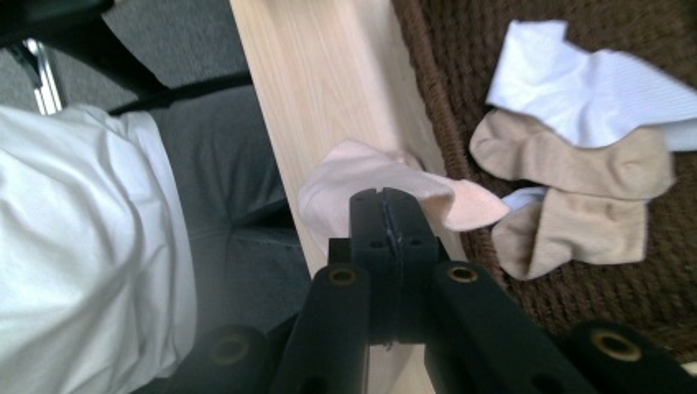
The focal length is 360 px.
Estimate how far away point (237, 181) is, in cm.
47.2
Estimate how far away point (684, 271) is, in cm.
30.4
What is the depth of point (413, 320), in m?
0.081
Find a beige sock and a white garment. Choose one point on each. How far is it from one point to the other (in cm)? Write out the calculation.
Beige sock: at (623, 169), depth ≈ 28.6 cm
White garment: at (599, 94), depth ≈ 30.3 cm
Gap in the image plane ≈ 6.6 cm
Depth gap = 30.3 - 28.6 = 1.7 cm
Distance = √(gap in the image plane² + depth gap²) = √(6.6² + 1.7²) = 6.8 cm
